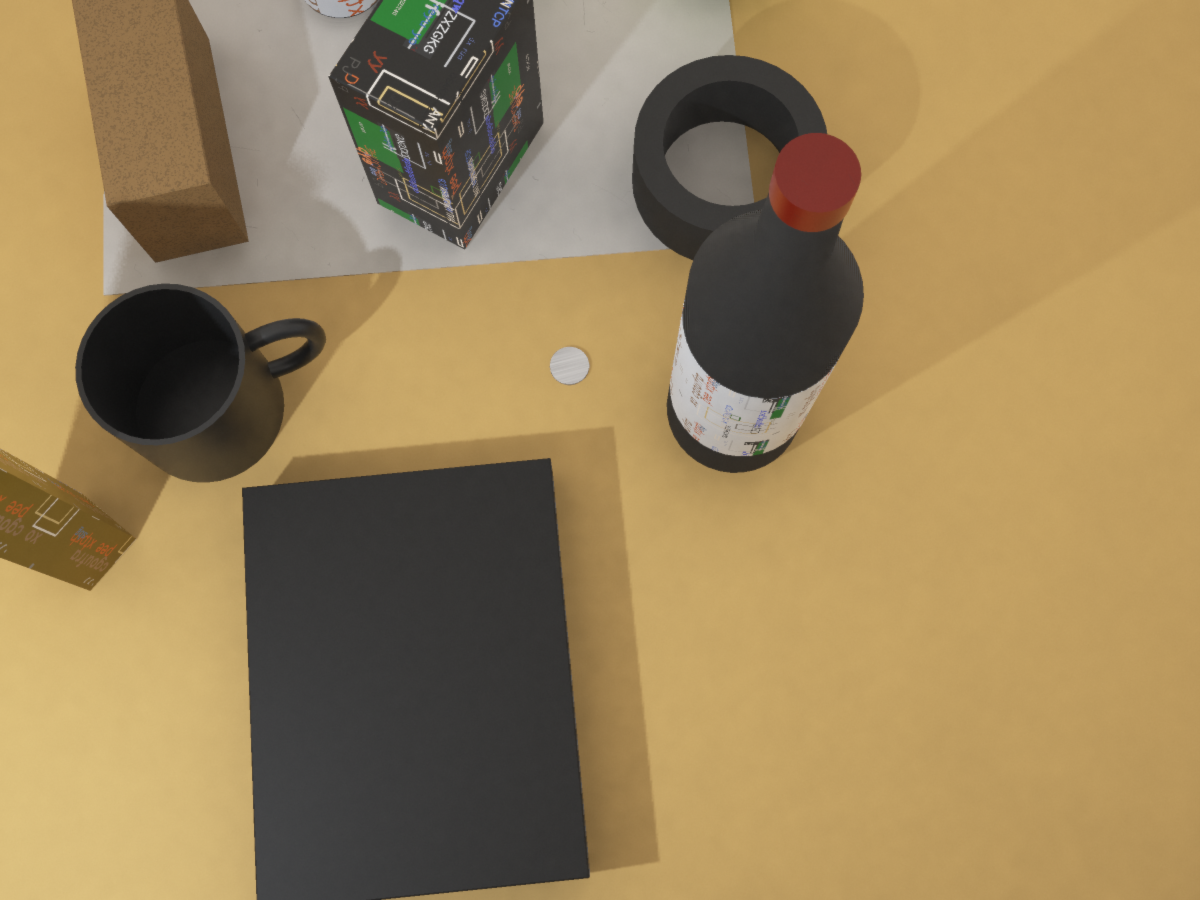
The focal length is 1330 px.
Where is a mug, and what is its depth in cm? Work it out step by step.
Pixel: (186, 377)
Opposite edges: (94, 320), (282, 419)
Size in the image = √((282 − 94)² + (419 − 320)²) = 212 px
Physical size ≈ 11.2 cm
Distance = focal length × physical size ÷ size in the image = 1330 × 11.2 ÷ 212 = 70.3 cm
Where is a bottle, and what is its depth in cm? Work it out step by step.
Pixel: (768, 312)
Opposite edges: (694, 259), (846, 343)
Size in the image = √((846 − 694)² + (343 − 259)²) = 174 px
Physical size ≈ 7.4 cm
Distance = focal length × physical size ÷ size in the image = 1330 × 7.4 ÷ 174 = 56.6 cm
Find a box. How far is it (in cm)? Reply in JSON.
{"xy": [442, 106], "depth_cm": 63.5}
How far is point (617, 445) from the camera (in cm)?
74.8
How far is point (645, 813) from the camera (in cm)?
70.0
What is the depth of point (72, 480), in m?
0.743
